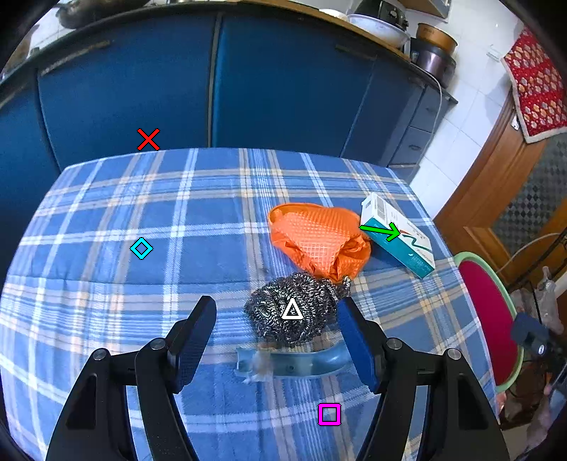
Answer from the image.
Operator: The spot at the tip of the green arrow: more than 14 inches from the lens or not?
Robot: No.
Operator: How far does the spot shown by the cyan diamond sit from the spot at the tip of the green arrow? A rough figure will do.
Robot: Approx. 9 inches.
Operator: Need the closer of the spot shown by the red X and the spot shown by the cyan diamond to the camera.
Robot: The spot shown by the cyan diamond.
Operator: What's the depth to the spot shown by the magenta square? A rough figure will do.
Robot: Approx. 4 inches.
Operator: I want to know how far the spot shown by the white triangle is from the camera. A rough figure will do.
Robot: Approx. 4 inches.
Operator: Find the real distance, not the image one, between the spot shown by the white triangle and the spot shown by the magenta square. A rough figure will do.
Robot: Approx. 3 inches.
